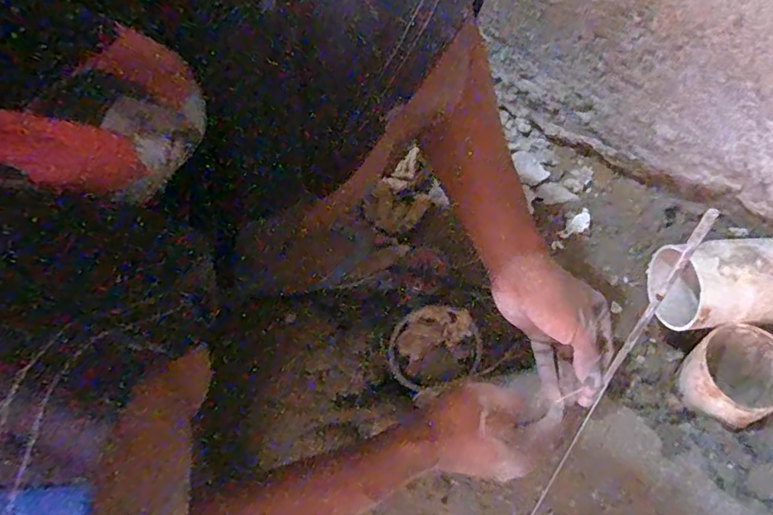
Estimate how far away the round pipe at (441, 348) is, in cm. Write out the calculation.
Opposite edges: (386, 350), (482, 350)
Physical span ≈ 10.3 cm
Span in the image = 482 - 386 = 96 px
Focal length ≈ 520 px
Depth = focal length · physical span / span in the image = 520 · 10.3 / 96 = 55.8 cm
